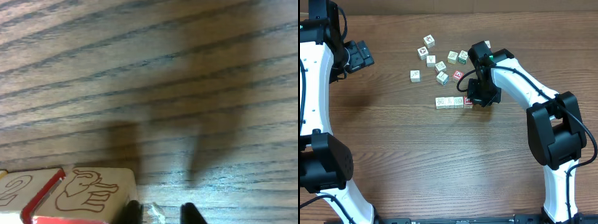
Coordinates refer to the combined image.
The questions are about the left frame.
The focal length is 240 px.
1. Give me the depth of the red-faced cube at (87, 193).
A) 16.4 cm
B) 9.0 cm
B
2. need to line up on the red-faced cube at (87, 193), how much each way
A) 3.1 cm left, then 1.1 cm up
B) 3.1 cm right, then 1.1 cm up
A
